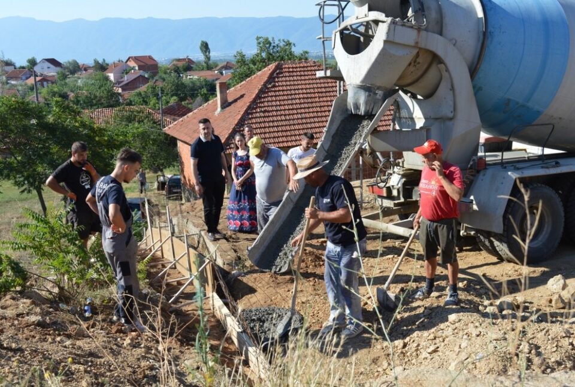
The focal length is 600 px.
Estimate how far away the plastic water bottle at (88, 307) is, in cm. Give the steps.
Opposite edges: (88, 297), (89, 317)
True size ≈ 18.1 cm
Size in pixels = √((89 − 88)² + (317 − 297)²) = 20 px
Depth = focal length × true size ÷ size in pixels = 600 × 18.1 ÷ 20 = 543.0 cm
